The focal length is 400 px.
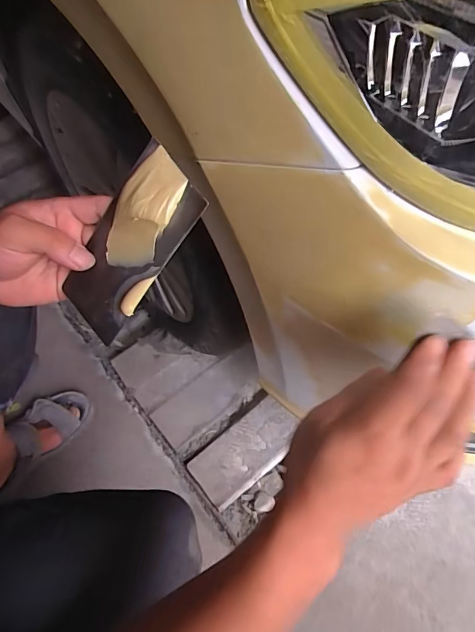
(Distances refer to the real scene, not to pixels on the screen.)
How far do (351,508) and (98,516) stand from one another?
0.998ft

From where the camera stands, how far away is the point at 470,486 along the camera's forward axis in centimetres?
73.5

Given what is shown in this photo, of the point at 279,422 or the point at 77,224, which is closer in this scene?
the point at 77,224

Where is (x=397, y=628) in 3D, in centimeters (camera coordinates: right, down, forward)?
(25.1, 48.9, 63.1)

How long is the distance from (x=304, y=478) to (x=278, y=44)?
27.2 centimetres

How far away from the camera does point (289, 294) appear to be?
370 mm

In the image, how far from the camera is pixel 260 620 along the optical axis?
244mm

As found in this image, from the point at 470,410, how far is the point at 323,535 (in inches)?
4.78

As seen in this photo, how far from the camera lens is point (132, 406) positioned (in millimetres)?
833

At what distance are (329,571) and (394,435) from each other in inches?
3.88

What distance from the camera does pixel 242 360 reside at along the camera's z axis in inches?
34.47

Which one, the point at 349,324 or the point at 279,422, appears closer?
the point at 349,324

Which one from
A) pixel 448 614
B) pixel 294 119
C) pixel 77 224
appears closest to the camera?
pixel 294 119

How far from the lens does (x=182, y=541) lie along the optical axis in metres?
0.420

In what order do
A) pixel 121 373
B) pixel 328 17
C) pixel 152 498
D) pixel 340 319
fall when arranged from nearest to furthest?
pixel 328 17 < pixel 340 319 < pixel 152 498 < pixel 121 373

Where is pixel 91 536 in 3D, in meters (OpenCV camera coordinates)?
(-0.151, 0.227, 0.415)

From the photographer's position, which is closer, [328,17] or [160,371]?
[328,17]

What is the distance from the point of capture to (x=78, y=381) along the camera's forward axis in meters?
0.873

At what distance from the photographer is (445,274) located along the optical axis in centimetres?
27.3

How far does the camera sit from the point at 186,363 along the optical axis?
2.926 feet

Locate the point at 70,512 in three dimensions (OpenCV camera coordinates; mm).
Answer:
(-182, 215, 439)

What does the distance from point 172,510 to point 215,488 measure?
31.5 centimetres

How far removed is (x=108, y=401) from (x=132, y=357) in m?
0.110
